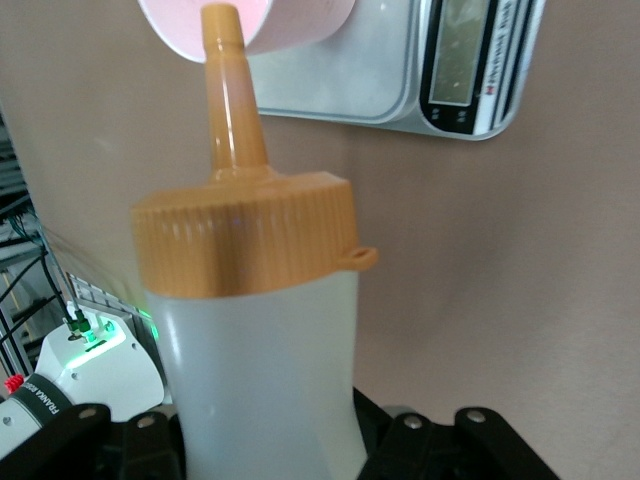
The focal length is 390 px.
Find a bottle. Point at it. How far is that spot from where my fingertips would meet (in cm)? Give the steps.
Where the fingertips would meet: at (297, 382), depth ≈ 16.4 cm
Bottle: at (252, 257), depth ≈ 8.6 cm
Ahead = object depth - fingertip depth = 8.6 - 16.4 = -7.8 cm
Right of the fingertips ≈ -0.5 cm
Down from the fingertips ≈ -5.6 cm
Straight-line distance = √(ahead² + right² + down²) = √((-7.8)² + (-0.5)² + (-5.6)²) = 9.6 cm
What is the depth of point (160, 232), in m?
0.086
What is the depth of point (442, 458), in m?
0.096
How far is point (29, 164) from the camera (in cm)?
55.0
